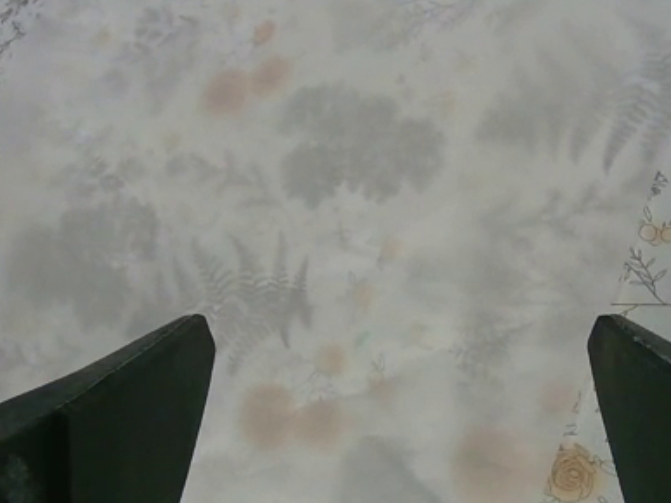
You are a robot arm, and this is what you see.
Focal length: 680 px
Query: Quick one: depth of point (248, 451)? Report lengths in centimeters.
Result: 43.1 cm
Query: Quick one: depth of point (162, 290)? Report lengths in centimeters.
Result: 49.7 cm
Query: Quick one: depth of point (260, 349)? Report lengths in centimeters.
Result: 44.5 cm
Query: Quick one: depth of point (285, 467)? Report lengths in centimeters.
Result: 41.5 cm
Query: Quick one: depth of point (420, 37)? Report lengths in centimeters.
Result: 44.3 cm
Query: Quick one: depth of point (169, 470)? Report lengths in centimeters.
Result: 12.8 cm
